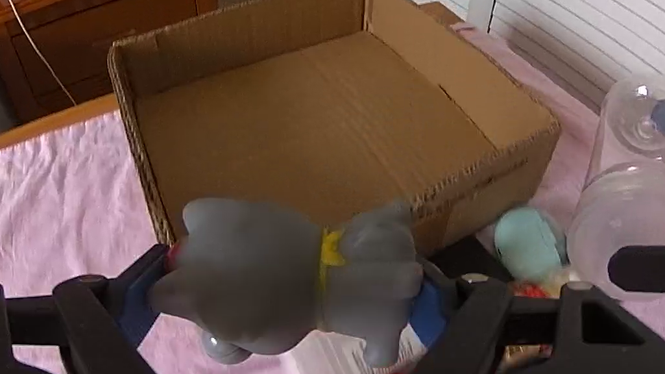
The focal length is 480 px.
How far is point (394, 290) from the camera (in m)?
0.115
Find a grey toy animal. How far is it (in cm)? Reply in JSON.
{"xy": [258, 276], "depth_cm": 11.8}
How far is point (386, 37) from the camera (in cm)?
44.1
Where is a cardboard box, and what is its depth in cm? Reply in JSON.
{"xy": [330, 103], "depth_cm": 38.9}
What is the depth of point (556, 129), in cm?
26.5
